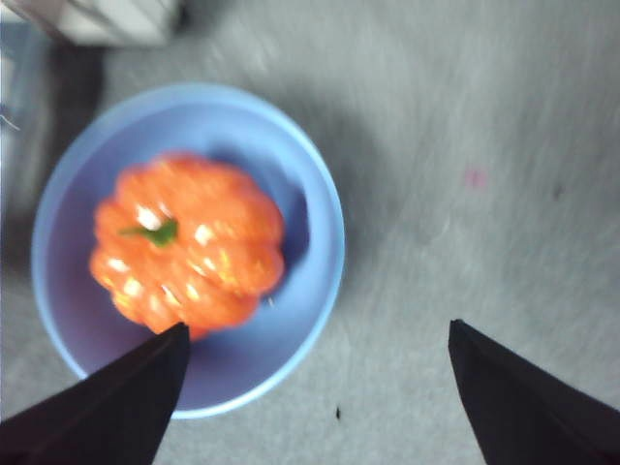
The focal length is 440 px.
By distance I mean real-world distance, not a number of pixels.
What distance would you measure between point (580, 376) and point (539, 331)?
0.082 feet

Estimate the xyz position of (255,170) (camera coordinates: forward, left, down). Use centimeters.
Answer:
(22.9, 3.3, -3.2)

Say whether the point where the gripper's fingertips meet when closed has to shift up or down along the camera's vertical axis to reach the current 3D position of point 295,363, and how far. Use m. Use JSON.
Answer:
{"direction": "down", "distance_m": 0.022}

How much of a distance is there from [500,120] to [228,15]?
0.529ft

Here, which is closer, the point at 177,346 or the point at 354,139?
the point at 177,346

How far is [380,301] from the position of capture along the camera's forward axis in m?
0.215

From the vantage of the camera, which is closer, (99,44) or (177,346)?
(177,346)

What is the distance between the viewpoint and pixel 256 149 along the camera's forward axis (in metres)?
0.219

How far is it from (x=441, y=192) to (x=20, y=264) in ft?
0.797

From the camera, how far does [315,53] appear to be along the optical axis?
23.8 centimetres

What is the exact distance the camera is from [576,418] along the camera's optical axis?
7.4 centimetres

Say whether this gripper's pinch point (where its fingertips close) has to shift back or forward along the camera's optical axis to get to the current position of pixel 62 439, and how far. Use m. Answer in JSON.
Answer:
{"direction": "back", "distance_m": 0.052}

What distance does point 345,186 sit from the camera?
0.741 ft

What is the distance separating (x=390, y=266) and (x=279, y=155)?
77 millimetres

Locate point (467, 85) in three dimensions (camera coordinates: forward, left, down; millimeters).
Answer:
(220, -75, -73)

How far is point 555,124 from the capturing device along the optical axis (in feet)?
0.687

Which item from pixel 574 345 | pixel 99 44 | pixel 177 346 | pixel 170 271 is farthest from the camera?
pixel 99 44

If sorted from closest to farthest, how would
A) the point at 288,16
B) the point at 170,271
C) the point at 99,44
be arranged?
the point at 170,271 < the point at 288,16 < the point at 99,44

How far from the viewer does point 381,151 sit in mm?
224

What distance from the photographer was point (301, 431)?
215 mm

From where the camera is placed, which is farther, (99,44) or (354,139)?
(99,44)

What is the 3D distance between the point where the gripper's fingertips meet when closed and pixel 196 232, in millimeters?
77

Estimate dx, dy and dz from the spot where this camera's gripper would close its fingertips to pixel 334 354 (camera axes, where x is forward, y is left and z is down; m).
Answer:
(0.093, -0.007, 0.031)

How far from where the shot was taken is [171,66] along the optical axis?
0.254 meters

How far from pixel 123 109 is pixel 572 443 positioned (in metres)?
0.200

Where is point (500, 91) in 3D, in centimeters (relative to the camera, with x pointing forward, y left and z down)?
(21.6, -9.0, -6.9)

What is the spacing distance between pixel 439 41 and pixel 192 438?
24.1cm
